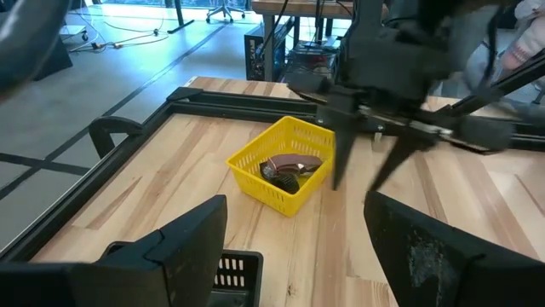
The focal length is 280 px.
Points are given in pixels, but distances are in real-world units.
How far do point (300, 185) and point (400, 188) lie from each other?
14.8cm

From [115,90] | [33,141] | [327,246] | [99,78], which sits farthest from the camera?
[99,78]

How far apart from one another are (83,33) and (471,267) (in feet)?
16.036

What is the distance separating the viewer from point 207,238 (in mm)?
82

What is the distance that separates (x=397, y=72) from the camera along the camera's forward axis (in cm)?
18.6

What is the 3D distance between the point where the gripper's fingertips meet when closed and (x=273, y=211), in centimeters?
27.0

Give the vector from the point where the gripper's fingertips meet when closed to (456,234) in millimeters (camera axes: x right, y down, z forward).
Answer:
(36, 1, -40)

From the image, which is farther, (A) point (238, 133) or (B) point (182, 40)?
(B) point (182, 40)

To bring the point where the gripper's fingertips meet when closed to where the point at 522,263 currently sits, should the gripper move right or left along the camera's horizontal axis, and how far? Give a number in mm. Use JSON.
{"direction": "right", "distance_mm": 40}

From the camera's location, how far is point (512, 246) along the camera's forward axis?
33.0 cm

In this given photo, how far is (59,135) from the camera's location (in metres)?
2.040

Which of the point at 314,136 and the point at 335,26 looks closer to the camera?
the point at 314,136

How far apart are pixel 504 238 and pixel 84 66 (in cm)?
384.0

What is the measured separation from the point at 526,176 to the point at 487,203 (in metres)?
0.110

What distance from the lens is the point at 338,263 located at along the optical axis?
31.3 centimetres

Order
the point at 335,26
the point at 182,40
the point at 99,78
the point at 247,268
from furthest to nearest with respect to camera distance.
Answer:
the point at 182,40, the point at 335,26, the point at 99,78, the point at 247,268

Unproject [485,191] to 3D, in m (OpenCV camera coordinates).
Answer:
(0.312, 0.052, 0.402)

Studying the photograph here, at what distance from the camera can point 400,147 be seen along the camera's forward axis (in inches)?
9.02

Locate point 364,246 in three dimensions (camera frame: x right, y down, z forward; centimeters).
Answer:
(10.8, 10.9, 33.1)

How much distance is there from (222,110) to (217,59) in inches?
115.66

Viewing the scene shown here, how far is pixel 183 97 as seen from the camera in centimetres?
59.6

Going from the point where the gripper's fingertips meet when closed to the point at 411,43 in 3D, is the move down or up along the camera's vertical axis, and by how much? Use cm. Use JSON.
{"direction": "up", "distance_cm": 11.0}

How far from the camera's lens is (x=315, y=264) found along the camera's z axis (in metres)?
0.313

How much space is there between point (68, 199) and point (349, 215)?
384 mm

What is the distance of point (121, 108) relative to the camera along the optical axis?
2355mm

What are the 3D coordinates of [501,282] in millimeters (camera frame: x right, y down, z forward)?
(42, 23, 50)

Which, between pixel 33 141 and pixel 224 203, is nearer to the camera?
pixel 224 203
